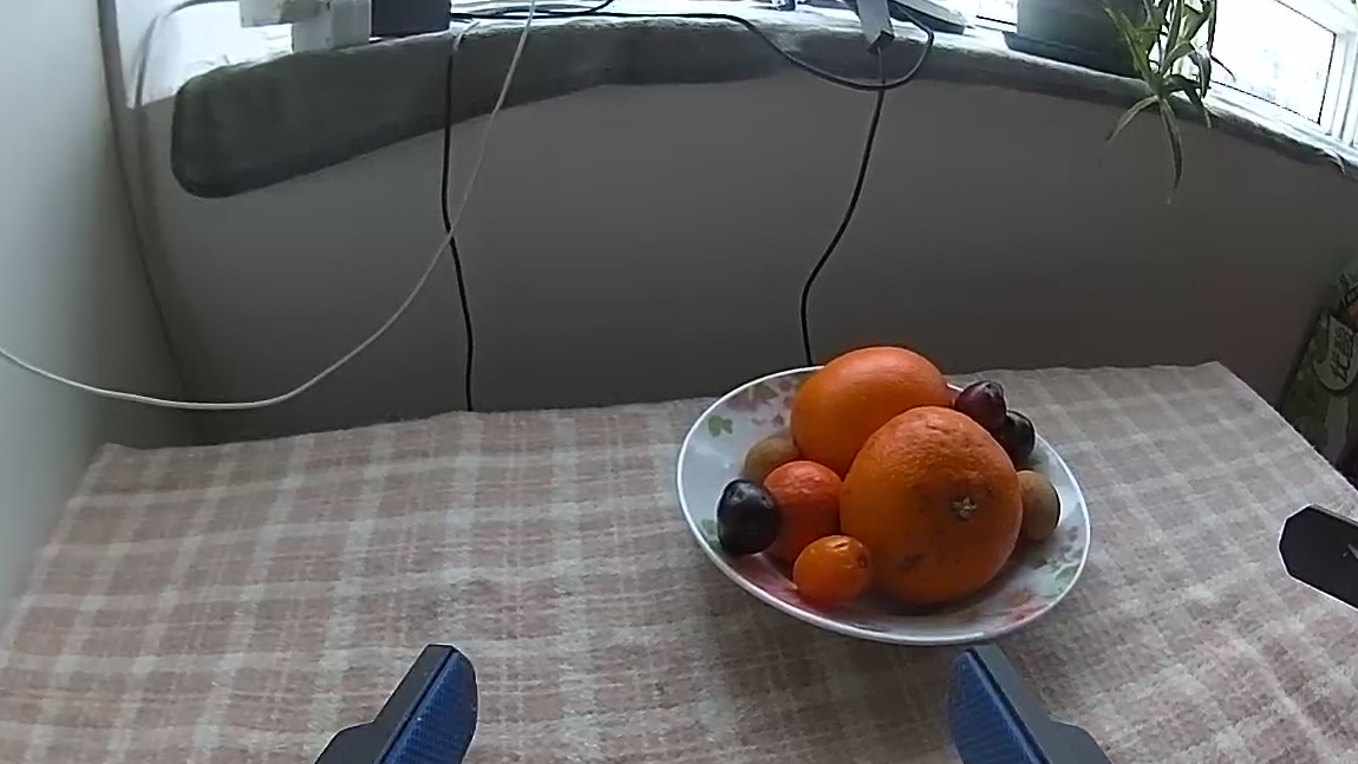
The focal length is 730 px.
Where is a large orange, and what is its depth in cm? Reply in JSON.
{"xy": [933, 492], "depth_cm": 24.3}
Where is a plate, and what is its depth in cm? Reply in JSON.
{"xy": [1037, 573], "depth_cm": 26.8}
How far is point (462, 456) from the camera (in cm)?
35.0
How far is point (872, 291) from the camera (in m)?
0.525
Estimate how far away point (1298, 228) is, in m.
0.573
